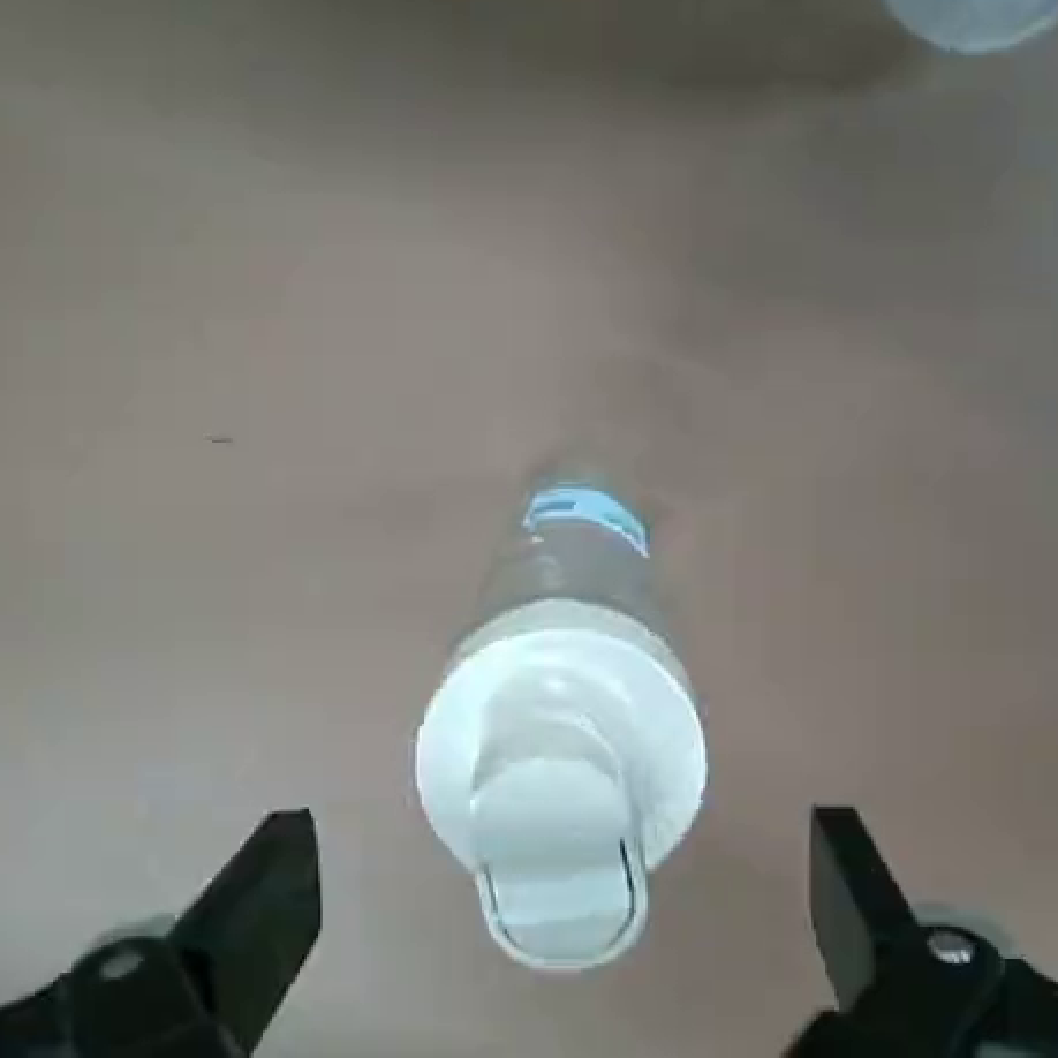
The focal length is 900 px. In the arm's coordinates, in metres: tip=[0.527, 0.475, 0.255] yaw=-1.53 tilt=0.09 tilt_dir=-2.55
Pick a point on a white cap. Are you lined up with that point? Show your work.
White cap: pixel (558, 736)
Spot straight below the gripper: (571, 821)
Offset right in the picture ≈ -0.002 m
Offset up in the picture ≈ 0.017 m
Picture right, in the arm's axes = (cos(yaw), sin(yaw)) = (cos(-1.53), sin(-1.53)) = (0.041, -0.999)
Picture up, in the arm's axes = (-sin(yaw), cos(yaw)) = (0.999, 0.041)
Move = offset right × picture right + offset up × picture up = -0.002 × (0.041, -0.999) + 0.017 × (0.999, 0.041) = (0.017, 0.003) m
New position = tip + move = (0.527, 0.475) + (0.017, 0.003) = (0.544, 0.478) m
Distance to move = √(0.017² + 0.003²) = 0.017 m
Lined up (within 0.02 m)? 0.017 < 0.02, so yes
